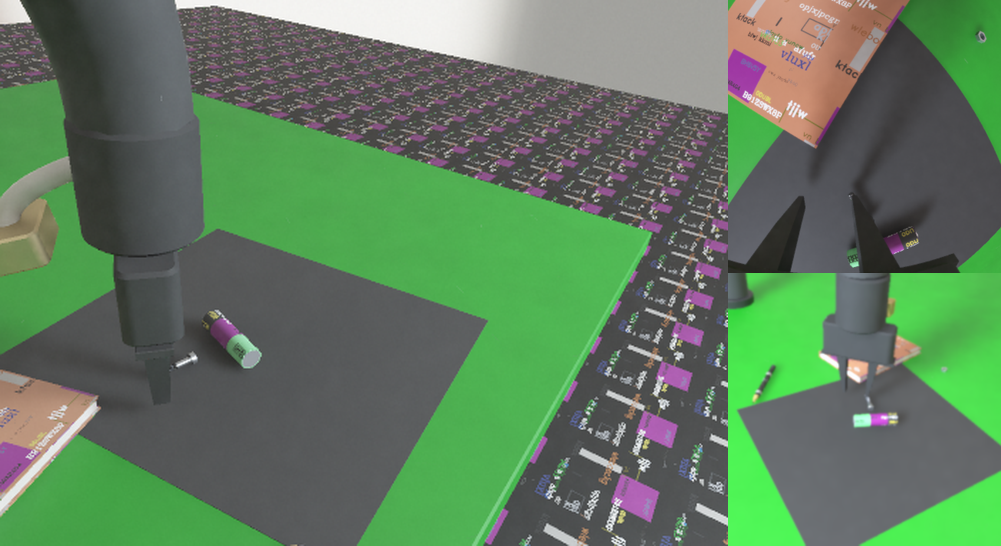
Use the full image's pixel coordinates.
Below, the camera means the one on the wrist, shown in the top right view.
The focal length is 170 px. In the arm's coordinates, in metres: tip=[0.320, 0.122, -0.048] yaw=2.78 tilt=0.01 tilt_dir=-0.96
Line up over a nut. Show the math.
Nut: pixel (982, 36)
Where the gripper would land: (828, 195)
Error right in the image ≈ 0.141 m
Error up in the image ≈ 0.136 m
Image right, in the arm's axes = (cos(yaw), sin(yaw)) = (cos(2.78), sin(2.78)) = (-0.935, 0.354)
Image up, in the arm's axes = (-sin(yaw), cos(yaw)) = (-0.354, -0.935)
Move = error right * image right + error up * image up = 0.141 * (-0.935, 0.354) + 0.136 * (-0.354, -0.935) = (-0.180, -0.077) m
Target = tip + move = (0.320, 0.122) + (-0.180, -0.077) = (0.140, 0.045) m
Distance to move = sqrt((-0.180)^2 + (-0.077)^2) = 0.196 m
Lined up already (within 0.02 m)? 0.196 >= 0.02, so no
